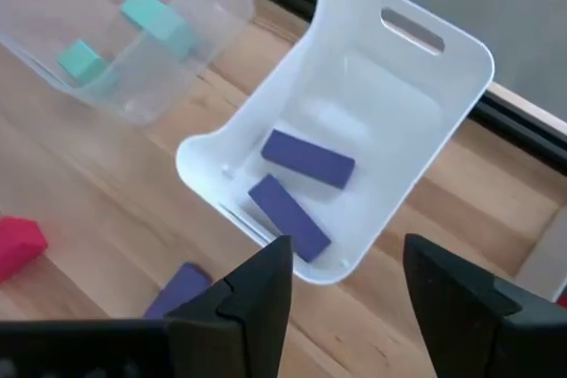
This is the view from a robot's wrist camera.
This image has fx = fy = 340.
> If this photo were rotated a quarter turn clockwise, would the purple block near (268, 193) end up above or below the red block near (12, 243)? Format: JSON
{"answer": "below"}
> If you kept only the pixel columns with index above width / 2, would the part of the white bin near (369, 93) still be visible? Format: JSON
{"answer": "yes"}
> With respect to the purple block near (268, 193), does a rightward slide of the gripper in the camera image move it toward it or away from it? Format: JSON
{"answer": "away from it"}
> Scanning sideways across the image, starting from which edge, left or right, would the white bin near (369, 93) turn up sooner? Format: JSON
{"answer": "right"}
